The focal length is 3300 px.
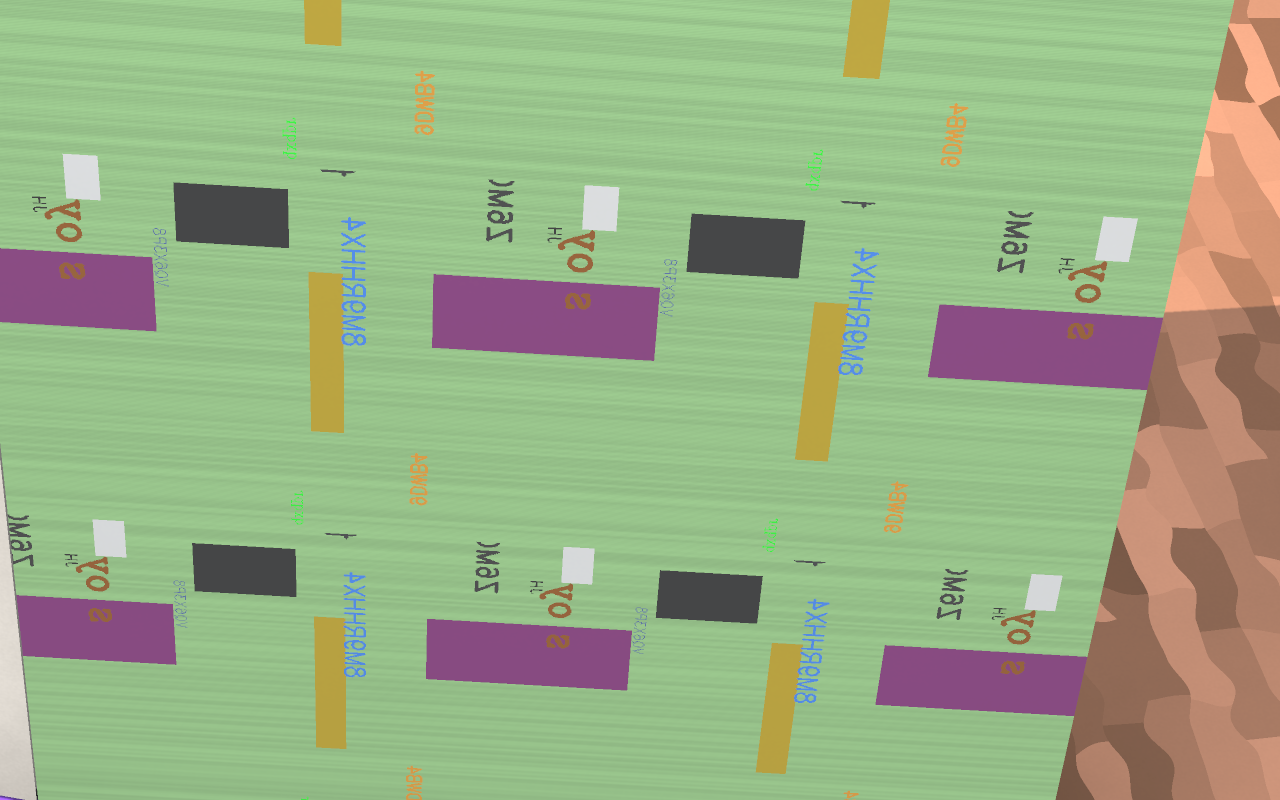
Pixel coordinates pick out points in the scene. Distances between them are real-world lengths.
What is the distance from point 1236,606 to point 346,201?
28.7 cm

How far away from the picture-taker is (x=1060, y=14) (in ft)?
1.70

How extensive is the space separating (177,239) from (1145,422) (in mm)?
315

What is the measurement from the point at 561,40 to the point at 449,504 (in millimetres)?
107

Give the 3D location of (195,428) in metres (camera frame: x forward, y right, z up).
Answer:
(0.584, -0.079, -0.005)

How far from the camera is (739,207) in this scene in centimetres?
54.6

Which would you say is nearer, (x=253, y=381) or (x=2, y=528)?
(x=253, y=381)

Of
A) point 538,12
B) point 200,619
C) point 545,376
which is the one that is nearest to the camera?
point 538,12

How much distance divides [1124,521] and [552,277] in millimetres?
253

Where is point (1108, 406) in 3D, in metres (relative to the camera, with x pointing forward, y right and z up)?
(0.575, 0.082, -0.001)

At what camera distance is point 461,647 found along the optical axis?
2.040ft

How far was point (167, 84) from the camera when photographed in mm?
531

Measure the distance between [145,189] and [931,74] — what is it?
0.430 feet

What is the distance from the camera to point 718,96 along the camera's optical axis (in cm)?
53.0

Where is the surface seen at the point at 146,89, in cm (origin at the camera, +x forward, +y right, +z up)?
(53.2, -8.0, 5.0)

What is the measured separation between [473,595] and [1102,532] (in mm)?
116

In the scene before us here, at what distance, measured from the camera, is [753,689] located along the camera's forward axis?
0.63 metres

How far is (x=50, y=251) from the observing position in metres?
0.56

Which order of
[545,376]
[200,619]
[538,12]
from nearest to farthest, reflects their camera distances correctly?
1. [538,12]
2. [545,376]
3. [200,619]

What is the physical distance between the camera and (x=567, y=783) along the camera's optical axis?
648mm

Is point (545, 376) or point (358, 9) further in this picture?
point (545, 376)

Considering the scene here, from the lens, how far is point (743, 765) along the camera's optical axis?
0.64m
